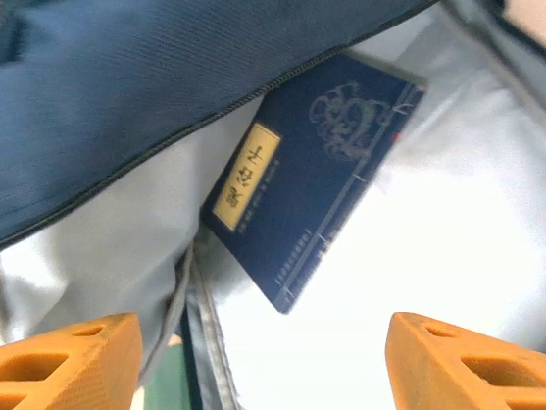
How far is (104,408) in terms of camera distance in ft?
0.25

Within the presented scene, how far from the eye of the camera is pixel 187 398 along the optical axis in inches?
13.91

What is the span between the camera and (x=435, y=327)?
0.09m

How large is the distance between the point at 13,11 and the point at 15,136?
1.98 inches

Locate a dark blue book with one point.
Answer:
(313, 179)

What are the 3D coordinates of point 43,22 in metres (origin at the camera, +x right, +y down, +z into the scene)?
(-0.079, -0.063, 0.127)

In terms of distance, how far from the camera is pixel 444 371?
0.07 metres

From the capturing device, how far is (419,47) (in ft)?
0.81

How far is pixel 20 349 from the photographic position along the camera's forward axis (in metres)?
0.07

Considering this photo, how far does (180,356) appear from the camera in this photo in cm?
36.7

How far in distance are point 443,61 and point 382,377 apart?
0.644ft

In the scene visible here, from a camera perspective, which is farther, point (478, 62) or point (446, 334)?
point (478, 62)

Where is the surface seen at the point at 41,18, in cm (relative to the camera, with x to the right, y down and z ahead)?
(-8.0, -6.5, 12.9)

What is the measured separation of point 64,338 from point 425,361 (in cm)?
7.1

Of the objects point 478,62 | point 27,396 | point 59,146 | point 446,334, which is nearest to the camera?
point 27,396

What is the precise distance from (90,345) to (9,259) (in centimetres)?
13.3

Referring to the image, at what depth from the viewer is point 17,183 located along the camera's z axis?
0.12 m

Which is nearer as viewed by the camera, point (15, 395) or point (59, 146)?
point (15, 395)
